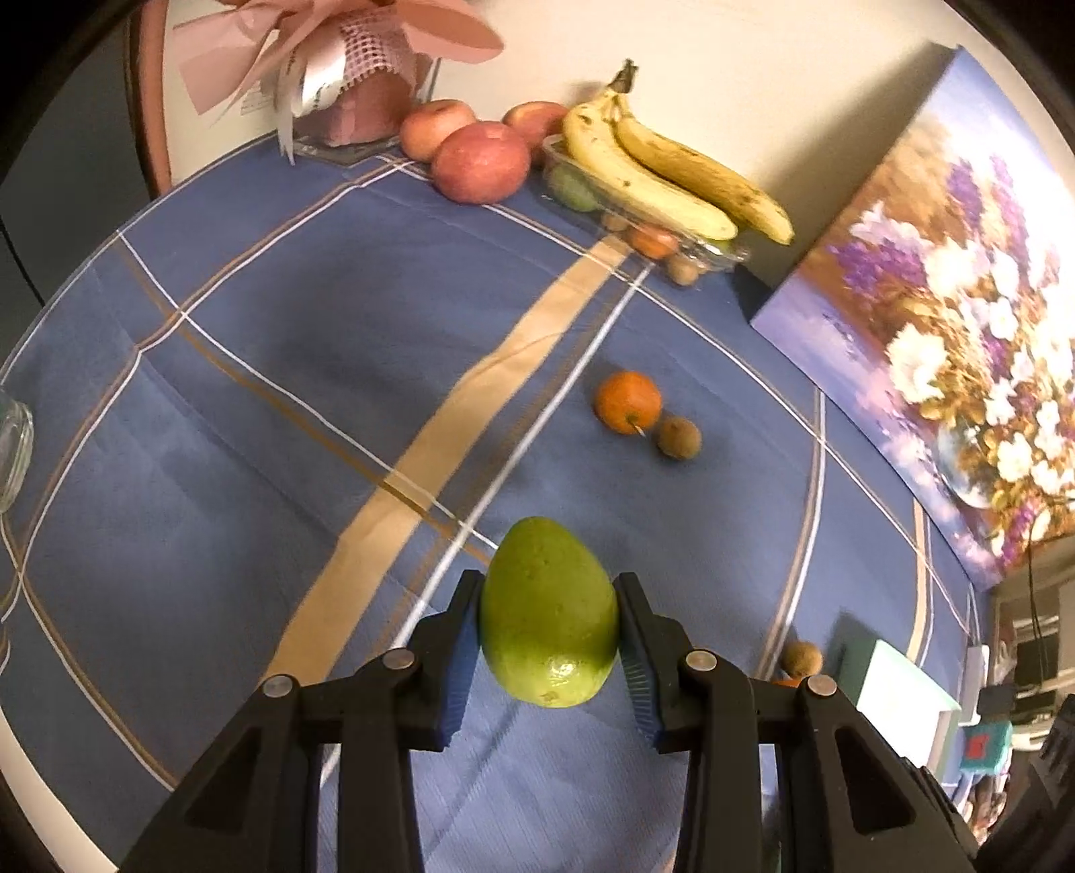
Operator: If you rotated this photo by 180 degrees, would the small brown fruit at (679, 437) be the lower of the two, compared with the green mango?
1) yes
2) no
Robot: 1
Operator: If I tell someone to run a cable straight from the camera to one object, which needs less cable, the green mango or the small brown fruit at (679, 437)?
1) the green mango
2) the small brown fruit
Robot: 1
